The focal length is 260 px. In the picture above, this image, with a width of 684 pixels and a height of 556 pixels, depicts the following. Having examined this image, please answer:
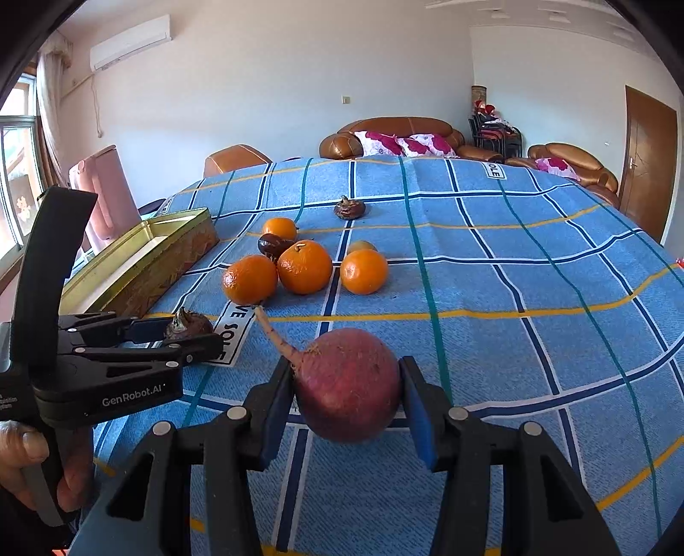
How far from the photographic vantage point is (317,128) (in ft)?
7.698

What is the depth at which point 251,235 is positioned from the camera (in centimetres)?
32.4

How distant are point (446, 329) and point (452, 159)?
12.74 inches

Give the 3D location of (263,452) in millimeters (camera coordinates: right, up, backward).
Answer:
(-23, -44, -61)

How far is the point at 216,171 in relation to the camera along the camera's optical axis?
4.117 ft

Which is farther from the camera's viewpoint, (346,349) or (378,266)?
(378,266)

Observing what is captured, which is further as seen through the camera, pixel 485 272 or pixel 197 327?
pixel 485 272

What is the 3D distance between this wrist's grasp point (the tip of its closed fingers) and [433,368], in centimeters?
5.8

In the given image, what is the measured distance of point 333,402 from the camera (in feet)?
0.293

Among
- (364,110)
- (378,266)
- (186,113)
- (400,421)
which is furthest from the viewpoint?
(364,110)

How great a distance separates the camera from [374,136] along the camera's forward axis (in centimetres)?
217.1

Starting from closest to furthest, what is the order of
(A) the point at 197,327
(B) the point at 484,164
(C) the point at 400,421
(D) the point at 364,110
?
(C) the point at 400,421 → (A) the point at 197,327 → (B) the point at 484,164 → (D) the point at 364,110

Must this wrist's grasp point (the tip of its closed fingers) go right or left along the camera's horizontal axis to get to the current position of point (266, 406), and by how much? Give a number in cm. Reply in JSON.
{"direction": "left", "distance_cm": 2.6}

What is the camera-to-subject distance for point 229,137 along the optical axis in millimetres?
1975

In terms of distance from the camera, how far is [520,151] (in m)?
2.870

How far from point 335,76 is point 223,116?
4.112 feet

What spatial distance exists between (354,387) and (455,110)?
4.369 m

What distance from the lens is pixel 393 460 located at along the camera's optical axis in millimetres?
110

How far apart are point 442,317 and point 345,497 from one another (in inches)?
5.33

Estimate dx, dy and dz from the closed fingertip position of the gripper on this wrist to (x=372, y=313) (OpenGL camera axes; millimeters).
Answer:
(19, 23, -65)

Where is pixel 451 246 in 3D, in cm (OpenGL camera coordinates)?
(11.3, 5.2, -26.0)

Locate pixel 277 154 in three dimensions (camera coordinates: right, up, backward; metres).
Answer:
(-0.678, 1.412, -2.311)

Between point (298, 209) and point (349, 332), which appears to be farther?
point (298, 209)

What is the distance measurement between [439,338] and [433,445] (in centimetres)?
11.3

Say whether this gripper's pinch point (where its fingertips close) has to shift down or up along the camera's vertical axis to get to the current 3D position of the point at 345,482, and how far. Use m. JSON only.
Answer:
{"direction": "down", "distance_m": 0.054}

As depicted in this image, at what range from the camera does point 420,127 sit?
259.6 centimetres

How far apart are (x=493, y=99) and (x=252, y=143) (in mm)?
3697
